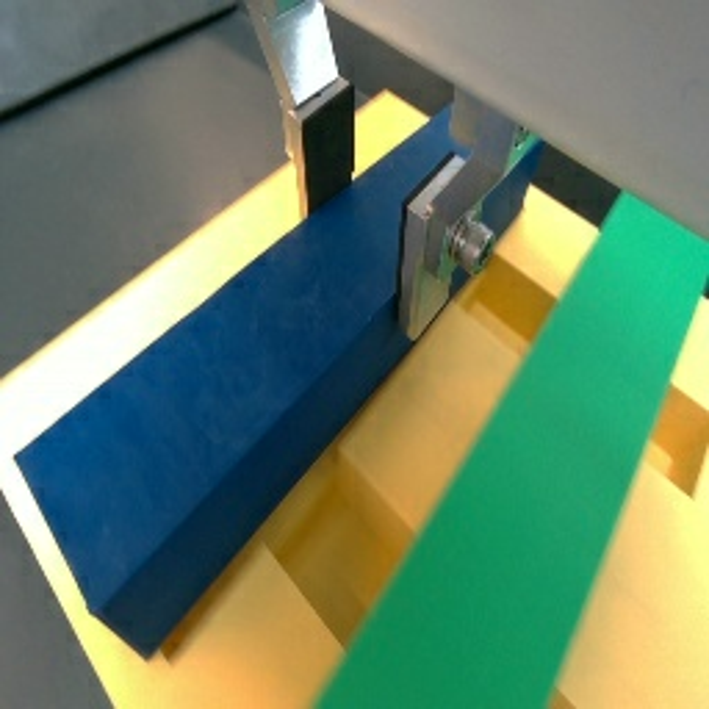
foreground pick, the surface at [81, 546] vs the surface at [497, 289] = surface at [81, 546]
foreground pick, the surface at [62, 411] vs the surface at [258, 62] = surface at [62, 411]
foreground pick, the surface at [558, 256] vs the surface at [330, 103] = surface at [330, 103]
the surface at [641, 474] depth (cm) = 14.5
